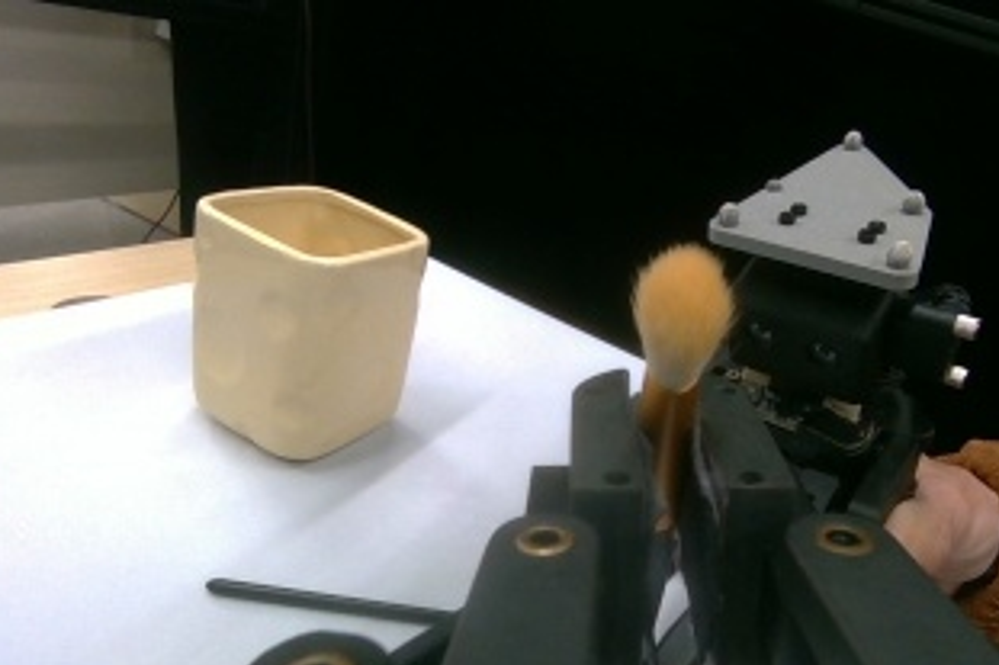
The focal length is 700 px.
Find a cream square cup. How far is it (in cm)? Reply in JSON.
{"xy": [309, 265], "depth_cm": 28.4}
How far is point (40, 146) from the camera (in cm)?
129.4
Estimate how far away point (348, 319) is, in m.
0.308
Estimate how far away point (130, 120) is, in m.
1.412
